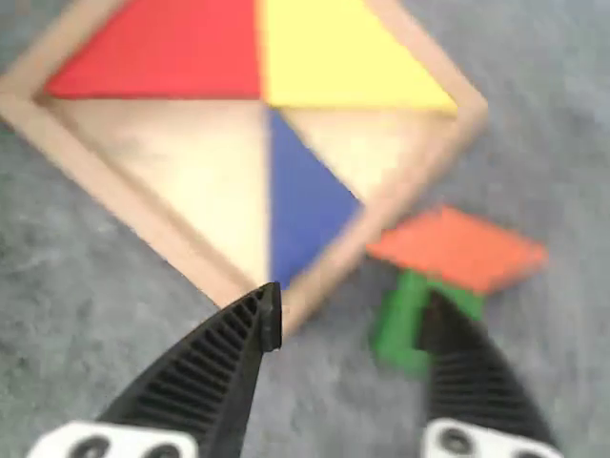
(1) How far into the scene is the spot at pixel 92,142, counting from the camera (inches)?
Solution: 6 inches
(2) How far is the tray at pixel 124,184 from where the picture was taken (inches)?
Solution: 6 inches
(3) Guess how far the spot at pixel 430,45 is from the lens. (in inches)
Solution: 6 inches
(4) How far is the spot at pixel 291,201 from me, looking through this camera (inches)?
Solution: 6 inches
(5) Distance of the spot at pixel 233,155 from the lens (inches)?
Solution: 6 inches
